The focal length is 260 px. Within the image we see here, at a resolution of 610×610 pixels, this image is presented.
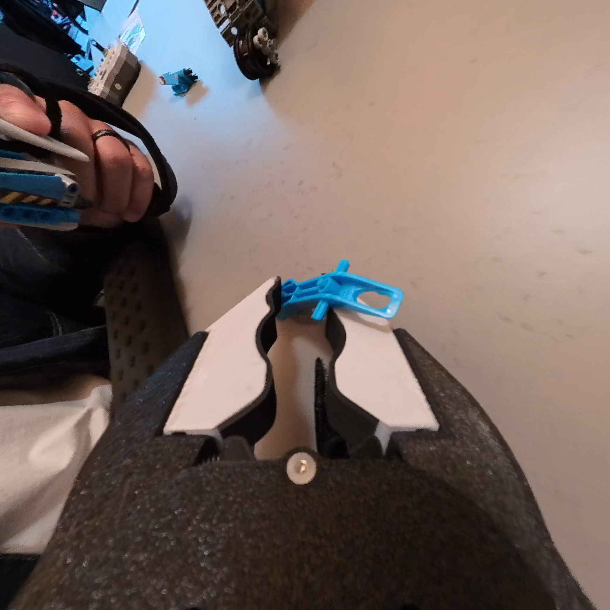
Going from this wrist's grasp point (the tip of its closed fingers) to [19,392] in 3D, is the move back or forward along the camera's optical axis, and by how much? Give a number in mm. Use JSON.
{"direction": "forward", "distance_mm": 117}

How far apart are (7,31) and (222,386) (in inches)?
64.84

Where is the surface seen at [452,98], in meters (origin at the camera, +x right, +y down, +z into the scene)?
(0.078, -0.109, 0.135)

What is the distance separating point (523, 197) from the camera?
0.11 meters

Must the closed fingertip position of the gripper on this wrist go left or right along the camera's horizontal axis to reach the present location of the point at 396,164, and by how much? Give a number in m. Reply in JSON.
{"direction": "right", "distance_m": 0.053}

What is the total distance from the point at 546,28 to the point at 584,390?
15.9 cm

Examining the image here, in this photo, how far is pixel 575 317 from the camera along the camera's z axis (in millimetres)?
95

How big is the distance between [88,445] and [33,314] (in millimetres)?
168

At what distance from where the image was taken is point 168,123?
0.32m

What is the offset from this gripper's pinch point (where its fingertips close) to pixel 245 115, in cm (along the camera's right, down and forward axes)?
(-5.3, -15.7, 8.0)

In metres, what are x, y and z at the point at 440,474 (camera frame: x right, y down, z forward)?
(0.029, 0.036, 0.054)

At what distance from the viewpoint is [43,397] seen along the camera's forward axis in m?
0.29

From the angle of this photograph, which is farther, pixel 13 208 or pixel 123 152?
pixel 123 152

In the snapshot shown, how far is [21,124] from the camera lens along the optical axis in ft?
0.39

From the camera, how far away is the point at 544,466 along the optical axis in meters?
0.09

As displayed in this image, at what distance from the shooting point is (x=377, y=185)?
5.87 inches

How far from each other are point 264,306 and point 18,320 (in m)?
0.35

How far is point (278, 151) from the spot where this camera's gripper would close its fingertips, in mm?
118

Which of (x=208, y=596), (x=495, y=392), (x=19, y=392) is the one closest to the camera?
(x=208, y=596)

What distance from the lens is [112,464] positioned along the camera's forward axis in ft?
0.18

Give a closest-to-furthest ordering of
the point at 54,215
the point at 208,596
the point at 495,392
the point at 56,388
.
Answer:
the point at 208,596
the point at 495,392
the point at 54,215
the point at 56,388

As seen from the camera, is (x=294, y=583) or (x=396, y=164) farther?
(x=396, y=164)

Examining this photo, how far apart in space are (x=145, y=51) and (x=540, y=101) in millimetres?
564

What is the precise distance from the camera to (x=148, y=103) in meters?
0.36

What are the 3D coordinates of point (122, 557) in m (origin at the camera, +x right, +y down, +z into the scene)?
(-0.029, 0.040, 0.041)

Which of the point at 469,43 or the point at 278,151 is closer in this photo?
the point at 469,43
